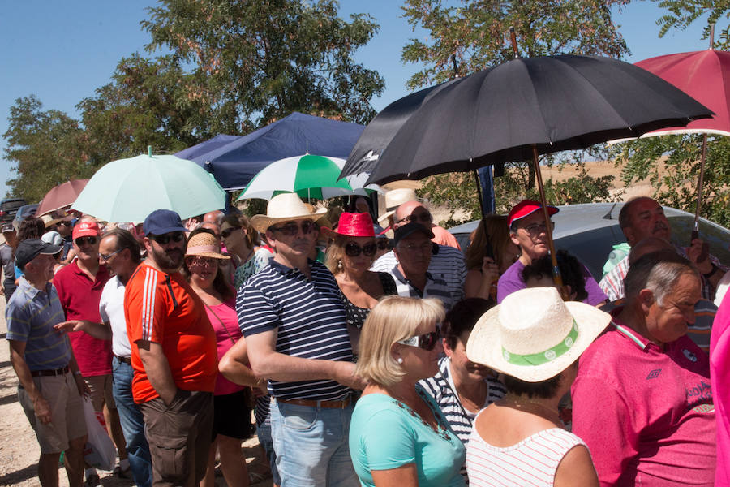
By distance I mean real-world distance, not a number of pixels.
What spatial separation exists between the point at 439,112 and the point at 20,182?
6225 centimetres

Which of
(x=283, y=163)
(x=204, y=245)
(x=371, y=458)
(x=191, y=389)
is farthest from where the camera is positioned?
(x=283, y=163)

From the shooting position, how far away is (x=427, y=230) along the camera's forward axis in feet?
12.0

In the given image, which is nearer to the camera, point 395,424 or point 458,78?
point 395,424

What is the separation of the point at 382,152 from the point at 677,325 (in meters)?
1.54

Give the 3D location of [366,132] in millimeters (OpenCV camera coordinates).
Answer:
(7, -626, 3465)

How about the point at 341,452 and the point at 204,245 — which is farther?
the point at 204,245

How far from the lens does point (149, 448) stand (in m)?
3.64

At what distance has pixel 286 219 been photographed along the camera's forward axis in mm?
2969

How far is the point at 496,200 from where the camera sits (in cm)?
1065

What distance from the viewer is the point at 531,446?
1732mm

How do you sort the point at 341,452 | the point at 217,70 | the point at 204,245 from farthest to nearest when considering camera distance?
the point at 217,70 → the point at 204,245 → the point at 341,452

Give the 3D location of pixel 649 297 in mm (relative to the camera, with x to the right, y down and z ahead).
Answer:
(1054, 200, 2271)

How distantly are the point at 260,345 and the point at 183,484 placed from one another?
1.28m

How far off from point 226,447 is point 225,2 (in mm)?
13706

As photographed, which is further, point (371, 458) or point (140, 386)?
point (140, 386)

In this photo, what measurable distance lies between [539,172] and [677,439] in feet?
4.28

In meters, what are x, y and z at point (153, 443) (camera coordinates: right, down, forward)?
(-1.17, 1.11, 3.38)

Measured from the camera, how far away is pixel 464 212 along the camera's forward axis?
10.8 meters

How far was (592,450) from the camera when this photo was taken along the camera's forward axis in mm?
2049

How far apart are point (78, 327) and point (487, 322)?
3280 millimetres

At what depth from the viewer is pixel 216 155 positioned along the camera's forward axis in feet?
22.0

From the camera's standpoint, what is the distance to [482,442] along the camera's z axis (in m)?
1.91
